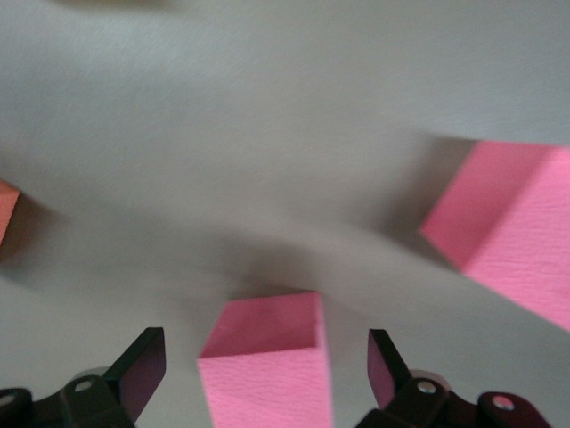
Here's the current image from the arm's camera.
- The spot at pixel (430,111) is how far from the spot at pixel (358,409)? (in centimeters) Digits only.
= 19.7
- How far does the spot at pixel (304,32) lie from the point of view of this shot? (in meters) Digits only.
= 0.178
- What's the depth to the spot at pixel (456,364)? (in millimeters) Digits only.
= 221
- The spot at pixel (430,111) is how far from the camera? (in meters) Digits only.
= 0.184
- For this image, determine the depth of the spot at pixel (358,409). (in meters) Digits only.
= 0.235
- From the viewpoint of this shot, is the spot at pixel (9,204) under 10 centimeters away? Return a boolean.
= False
